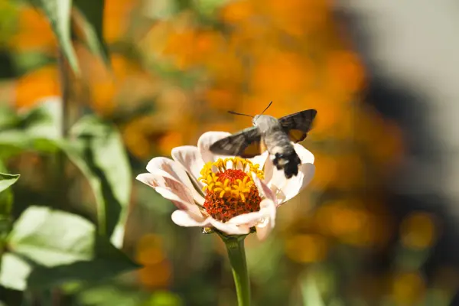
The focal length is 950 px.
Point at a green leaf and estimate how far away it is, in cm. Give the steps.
Pixel: (102, 170)
Endpoints: (89, 115), (119, 245)
Size in pixels = √((119 − 89)² + (245 − 115)²) = 133 px
Real size ≈ 6.1 cm
Depth = focal length × real size ÷ size in pixels = 950 × 6.1 ÷ 133 = 43.6 cm
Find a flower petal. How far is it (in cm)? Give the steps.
Pixel: (171, 192)
Endpoints: (142, 173), (201, 214)
Size in pixels = √((201 − 142)² + (214 − 173)²) = 72 px
Real size ≈ 2.7 cm
Depth = focal length × real size ÷ size in pixels = 950 × 2.7 ÷ 72 = 35.6 cm
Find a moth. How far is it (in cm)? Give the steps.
Pixel: (269, 139)
Endpoints: (209, 148), (310, 129)
Size in pixels = √((310 − 209)² + (148 − 129)²) = 103 px
Real size ≈ 3.8 cm
Depth = focal length × real size ÷ size in pixels = 950 × 3.8 ÷ 103 = 35.0 cm
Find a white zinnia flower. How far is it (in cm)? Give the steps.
Pixel: (226, 187)
Endpoints: (137, 177), (299, 191)
Size in pixels = √((299 − 137)² + (191 − 177)²) = 163 px
Real size ≈ 6.4 cm
Depth = focal length × real size ÷ size in pixels = 950 × 6.4 ÷ 163 = 37.3 cm
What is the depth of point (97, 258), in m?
0.39
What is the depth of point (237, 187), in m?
0.37
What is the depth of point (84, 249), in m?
0.40
